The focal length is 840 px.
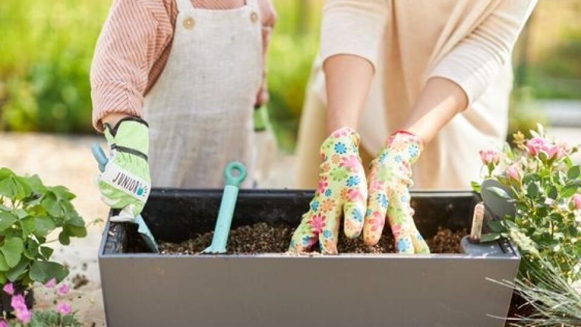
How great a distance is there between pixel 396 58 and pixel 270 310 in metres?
0.78

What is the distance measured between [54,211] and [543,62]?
2835mm

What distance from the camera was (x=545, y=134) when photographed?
1.41m

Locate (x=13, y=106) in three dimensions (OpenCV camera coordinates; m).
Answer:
(-1.04, -0.22, 3.16)

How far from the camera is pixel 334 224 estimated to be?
1.27m

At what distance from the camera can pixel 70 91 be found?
3.16 meters

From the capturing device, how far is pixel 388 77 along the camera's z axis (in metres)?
1.79

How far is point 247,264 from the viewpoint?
112 centimetres

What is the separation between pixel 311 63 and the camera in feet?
11.1

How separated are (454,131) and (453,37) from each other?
334 millimetres

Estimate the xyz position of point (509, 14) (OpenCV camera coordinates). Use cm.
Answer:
(39, -26, 149)

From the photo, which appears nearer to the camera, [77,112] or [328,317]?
[328,317]

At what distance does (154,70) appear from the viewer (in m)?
1.48

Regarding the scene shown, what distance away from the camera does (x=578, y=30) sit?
367 centimetres

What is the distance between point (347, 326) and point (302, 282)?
10 centimetres

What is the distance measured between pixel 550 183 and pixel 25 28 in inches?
104

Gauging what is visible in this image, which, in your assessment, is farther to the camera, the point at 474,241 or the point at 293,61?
the point at 293,61

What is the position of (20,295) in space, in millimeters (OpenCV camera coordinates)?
(-395, 194, 1231)

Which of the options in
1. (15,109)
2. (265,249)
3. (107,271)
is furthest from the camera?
(15,109)

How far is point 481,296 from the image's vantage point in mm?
1168

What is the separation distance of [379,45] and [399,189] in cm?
53

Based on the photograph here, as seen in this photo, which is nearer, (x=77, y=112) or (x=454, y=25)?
(x=454, y=25)

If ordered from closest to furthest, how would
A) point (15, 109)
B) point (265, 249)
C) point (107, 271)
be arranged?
1. point (107, 271)
2. point (265, 249)
3. point (15, 109)
